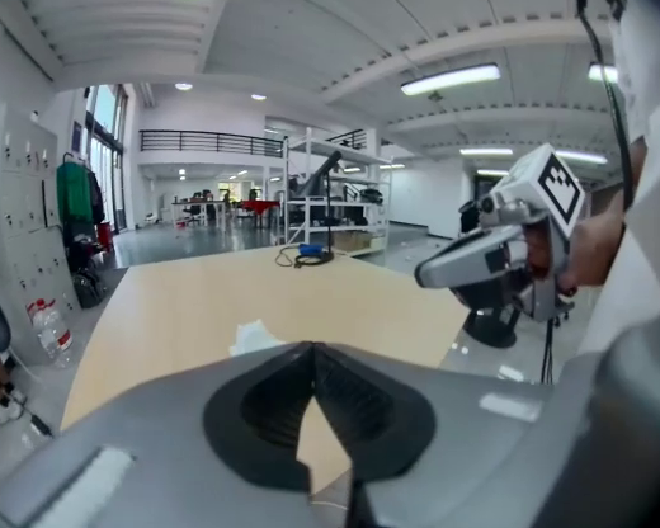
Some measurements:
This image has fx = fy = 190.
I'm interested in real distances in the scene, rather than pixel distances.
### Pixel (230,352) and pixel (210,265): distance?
Approximately 21.3 inches.

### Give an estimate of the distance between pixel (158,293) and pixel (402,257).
Approximately 151.3 inches.

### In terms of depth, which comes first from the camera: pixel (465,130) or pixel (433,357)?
Pixel (433,357).

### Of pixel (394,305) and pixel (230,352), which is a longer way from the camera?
Pixel (394,305).

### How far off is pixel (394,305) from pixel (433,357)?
Approximately 8.4 inches.

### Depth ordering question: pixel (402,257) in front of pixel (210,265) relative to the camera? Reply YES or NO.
NO.

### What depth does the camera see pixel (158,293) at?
Approximately 18.2 inches.

